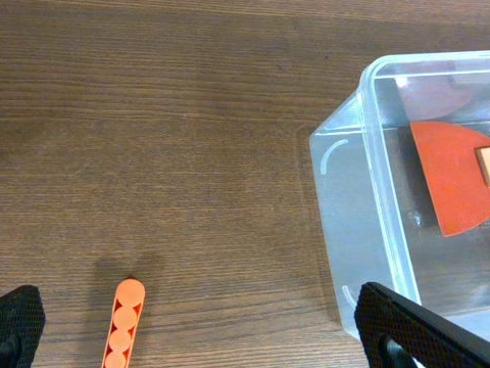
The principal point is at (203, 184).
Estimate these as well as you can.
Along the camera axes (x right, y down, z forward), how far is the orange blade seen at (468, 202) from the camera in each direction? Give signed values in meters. (0.225, 0.015, 0.277)
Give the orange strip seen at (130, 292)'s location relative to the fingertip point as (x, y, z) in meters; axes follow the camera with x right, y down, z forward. (-0.047, 0.038, 0.124)
